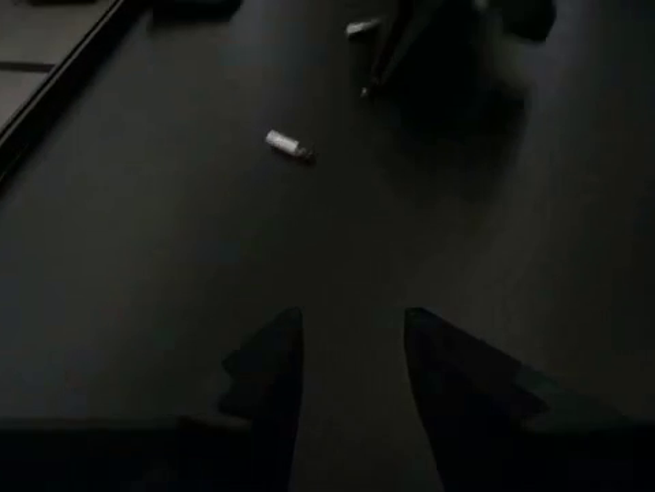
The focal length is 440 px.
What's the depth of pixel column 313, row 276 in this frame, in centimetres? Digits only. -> 30.7
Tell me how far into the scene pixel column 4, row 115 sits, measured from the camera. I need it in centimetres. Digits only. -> 193.3
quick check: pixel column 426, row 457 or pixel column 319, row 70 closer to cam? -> pixel column 426, row 457
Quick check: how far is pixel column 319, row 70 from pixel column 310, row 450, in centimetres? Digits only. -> 33.2
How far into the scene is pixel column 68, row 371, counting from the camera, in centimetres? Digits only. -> 29.9
